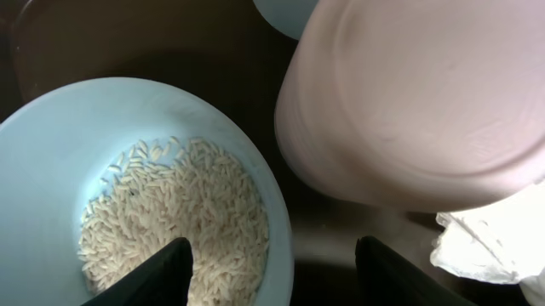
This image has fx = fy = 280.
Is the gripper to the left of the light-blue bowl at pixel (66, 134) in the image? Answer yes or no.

no

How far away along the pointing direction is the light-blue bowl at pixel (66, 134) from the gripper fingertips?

about 0.029 m

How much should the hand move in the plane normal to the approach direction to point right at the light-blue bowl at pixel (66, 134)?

left 0.081 m and up 0.031 m

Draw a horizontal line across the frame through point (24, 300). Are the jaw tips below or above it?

above

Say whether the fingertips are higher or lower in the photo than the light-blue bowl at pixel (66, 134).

lower

